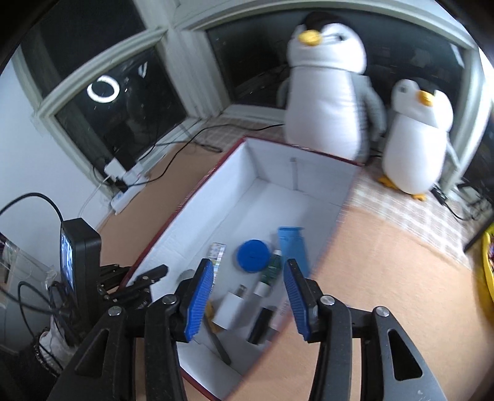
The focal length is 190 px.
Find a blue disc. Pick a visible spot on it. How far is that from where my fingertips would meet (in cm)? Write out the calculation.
Where the fingertips would meet: at (249, 266), depth ≈ 12.9 cm
Blue disc: at (253, 255), depth ≈ 27.3 cm
Forward = object depth - fingertip depth = 27.3 - 12.9 = 14.4 cm
Right of the fingertips ≈ 0.6 cm
Down from the fingertips ≈ 2.4 cm
Distance = √(forward² + right² + down²) = √(14.4² + 0.6² + 2.4²) = 14.6 cm
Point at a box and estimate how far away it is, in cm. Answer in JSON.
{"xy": [266, 185], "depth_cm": 35.7}
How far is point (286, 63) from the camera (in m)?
0.679
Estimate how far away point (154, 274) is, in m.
0.226
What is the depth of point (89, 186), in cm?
37.9
